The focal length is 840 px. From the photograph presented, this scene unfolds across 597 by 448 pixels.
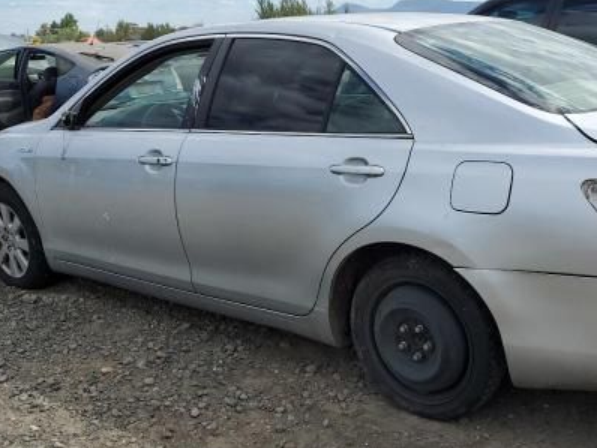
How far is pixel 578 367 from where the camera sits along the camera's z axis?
9.20 ft

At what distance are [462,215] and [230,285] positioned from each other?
4.27ft

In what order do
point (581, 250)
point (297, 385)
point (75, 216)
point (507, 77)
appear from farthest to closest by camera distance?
point (75, 216)
point (297, 385)
point (507, 77)
point (581, 250)

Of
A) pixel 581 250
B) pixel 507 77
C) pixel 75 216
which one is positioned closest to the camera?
pixel 581 250

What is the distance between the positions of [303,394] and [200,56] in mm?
1685

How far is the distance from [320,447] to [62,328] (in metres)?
1.91

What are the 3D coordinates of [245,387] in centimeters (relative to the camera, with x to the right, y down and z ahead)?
(-23, 72, 375)

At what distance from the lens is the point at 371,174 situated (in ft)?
10.4

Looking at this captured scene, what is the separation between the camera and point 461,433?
3154 mm

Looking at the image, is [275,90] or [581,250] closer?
[581,250]

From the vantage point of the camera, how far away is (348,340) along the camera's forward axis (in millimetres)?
3579

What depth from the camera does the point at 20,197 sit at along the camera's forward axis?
4.95 m

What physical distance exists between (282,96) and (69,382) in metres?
1.62

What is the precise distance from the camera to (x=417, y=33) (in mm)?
3494

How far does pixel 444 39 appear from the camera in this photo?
346 cm

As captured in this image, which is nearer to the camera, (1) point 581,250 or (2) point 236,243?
(1) point 581,250

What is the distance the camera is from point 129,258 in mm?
4288

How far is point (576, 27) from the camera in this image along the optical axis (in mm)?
7151

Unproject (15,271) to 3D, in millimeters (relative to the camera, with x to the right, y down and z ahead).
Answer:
(-1677, 286, 5166)

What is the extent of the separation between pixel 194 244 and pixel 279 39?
100 centimetres

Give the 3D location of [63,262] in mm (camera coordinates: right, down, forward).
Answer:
(-1295, 216, 4785)

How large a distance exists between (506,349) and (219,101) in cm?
178

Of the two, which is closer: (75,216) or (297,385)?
(297,385)
